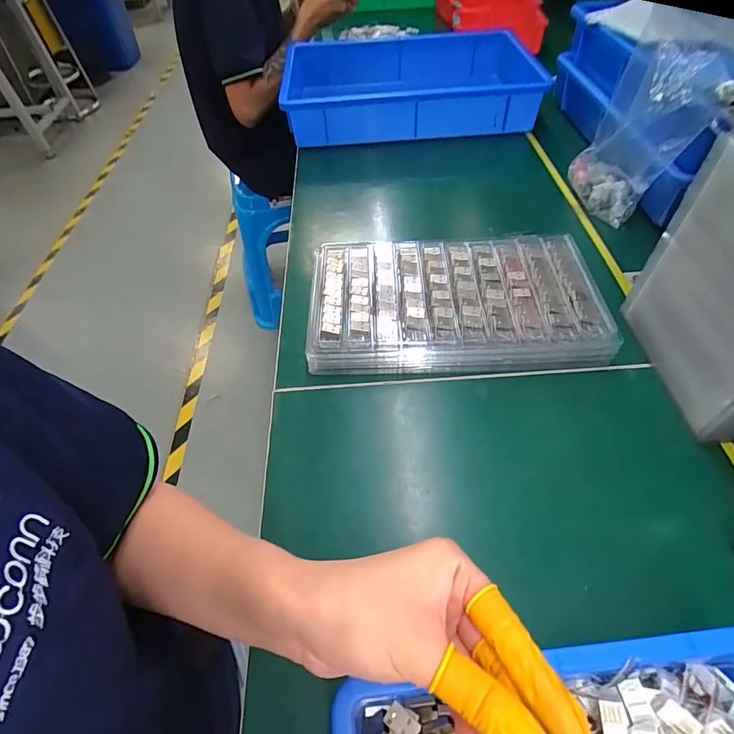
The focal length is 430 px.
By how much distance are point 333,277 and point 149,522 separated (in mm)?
293

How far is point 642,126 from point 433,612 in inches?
22.15

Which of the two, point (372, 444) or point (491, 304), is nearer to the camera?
point (372, 444)

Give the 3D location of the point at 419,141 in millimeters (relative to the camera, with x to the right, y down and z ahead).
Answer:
(90, -386, 739)

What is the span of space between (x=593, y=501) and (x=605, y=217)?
39.0cm

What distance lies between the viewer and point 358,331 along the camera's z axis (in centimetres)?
42.7

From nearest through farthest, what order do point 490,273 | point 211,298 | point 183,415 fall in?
point 490,273, point 183,415, point 211,298

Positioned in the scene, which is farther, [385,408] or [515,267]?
[515,267]

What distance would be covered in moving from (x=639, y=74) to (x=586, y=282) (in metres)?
0.298

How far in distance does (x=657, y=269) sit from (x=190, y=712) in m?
0.532

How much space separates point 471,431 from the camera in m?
0.389

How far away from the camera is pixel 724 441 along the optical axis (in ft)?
1.197

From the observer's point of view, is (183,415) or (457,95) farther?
(183,415)

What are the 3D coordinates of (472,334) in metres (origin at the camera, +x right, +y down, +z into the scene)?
(0.103, -0.032, 0.421)

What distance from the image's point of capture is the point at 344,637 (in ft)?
0.613

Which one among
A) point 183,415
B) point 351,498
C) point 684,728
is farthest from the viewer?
point 183,415

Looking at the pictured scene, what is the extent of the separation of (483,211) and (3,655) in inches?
32.38

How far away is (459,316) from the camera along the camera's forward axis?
43.3cm

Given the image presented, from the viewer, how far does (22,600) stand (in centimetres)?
17.9

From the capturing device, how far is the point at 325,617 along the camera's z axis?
7.52 inches

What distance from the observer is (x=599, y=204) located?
1.862 feet

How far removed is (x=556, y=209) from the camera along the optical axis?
0.780 metres

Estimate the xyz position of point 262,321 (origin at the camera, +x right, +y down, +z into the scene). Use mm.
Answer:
(-383, -166, 1583)
